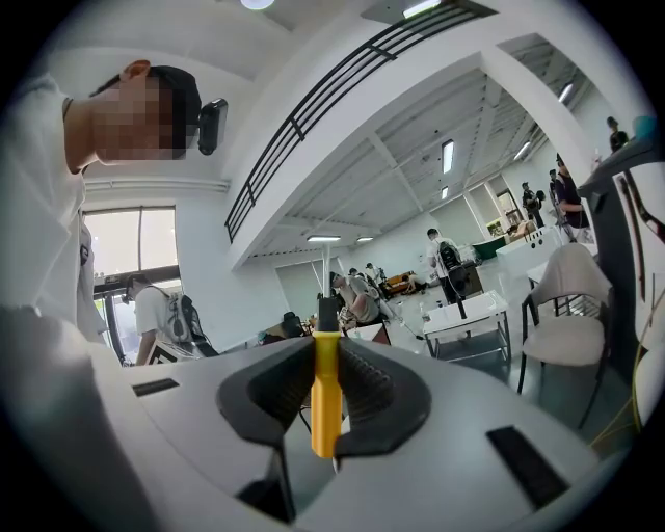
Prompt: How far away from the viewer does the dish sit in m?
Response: not in frame

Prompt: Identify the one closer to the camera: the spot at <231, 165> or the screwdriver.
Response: screwdriver

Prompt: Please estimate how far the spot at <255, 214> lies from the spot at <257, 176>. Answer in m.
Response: 0.70

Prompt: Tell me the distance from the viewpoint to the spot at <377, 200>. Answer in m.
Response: 3.45

